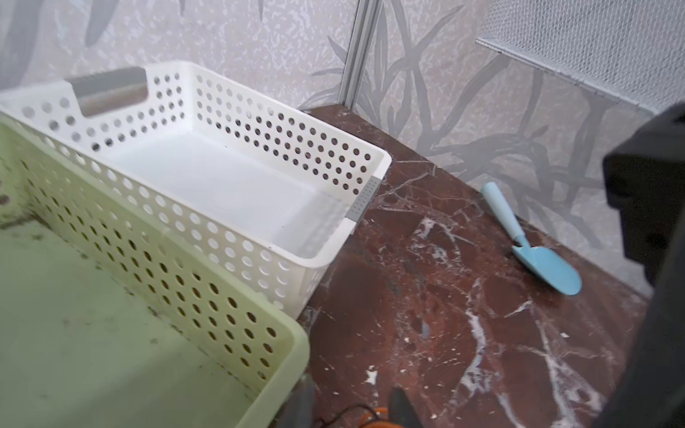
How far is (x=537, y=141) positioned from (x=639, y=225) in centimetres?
52.8

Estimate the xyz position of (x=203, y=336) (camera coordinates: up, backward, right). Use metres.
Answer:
(-0.083, -0.218, -0.100)

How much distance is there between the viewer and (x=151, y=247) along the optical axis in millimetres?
204

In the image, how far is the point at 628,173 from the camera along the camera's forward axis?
84 millimetres

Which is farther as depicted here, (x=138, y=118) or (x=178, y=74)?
(x=178, y=74)

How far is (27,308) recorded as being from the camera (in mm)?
216

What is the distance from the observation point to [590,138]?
48.7 centimetres

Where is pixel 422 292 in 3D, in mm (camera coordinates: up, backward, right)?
(-81, -326, 87)

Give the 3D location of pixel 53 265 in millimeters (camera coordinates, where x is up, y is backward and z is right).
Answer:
(-39, -244, -227)

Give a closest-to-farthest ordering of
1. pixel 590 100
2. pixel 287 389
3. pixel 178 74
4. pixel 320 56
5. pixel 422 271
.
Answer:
pixel 287 389
pixel 422 271
pixel 178 74
pixel 590 100
pixel 320 56

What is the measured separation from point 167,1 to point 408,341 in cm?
46.9

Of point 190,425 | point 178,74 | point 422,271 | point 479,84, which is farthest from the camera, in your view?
point 479,84

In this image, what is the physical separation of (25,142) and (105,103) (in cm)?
11.8

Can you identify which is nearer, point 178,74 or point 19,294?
point 19,294

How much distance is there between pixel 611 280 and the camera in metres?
0.439

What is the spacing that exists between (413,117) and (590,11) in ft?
1.022

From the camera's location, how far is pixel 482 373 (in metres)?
0.270

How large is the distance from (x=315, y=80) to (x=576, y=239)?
580 millimetres

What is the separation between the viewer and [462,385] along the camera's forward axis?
0.842ft

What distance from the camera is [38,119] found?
27.7 cm

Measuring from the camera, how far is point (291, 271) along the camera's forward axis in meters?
0.215

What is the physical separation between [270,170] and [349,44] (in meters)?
0.401

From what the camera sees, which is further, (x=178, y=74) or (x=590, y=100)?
(x=590, y=100)
